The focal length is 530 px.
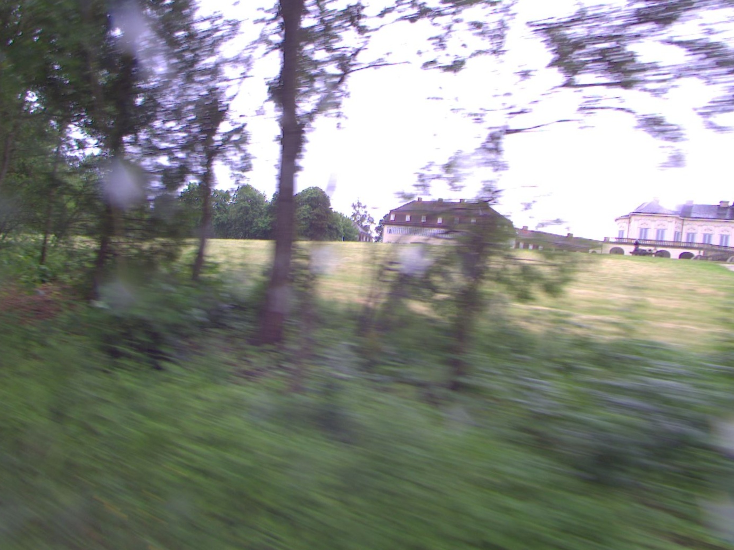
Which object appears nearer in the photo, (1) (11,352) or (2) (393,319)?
(1) (11,352)

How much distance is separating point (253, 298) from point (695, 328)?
8.76 metres

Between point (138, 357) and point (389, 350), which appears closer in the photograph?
point (138, 357)

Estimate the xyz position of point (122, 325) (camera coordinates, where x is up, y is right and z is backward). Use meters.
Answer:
(-0.41, -2.06, -4.36)

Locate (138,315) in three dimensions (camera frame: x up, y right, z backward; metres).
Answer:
(-0.32, -1.90, -4.33)

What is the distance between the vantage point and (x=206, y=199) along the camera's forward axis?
23.6 feet

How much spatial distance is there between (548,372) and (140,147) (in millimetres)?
6370

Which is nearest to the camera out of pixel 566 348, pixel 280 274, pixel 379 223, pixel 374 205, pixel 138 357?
pixel 138 357

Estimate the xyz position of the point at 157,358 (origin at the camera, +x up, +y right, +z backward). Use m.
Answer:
(-0.70, -1.83, -4.51)

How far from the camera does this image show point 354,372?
5.09m

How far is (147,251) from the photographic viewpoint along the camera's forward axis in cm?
825

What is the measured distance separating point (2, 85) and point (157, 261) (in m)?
3.76

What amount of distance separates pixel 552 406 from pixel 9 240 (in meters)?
16.7

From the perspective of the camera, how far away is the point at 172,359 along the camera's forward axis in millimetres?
4522

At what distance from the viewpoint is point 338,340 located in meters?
5.81

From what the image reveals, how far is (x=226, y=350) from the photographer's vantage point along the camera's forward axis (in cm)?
590

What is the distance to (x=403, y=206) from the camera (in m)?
7.20

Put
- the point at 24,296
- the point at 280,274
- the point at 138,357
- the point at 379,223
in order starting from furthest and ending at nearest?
the point at 24,296 > the point at 379,223 > the point at 280,274 > the point at 138,357

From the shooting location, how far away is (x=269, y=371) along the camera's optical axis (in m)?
5.22

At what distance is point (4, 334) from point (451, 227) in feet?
16.8

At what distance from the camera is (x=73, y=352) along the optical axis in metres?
4.96

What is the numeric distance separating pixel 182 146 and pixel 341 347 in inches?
152

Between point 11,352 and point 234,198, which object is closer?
point 11,352
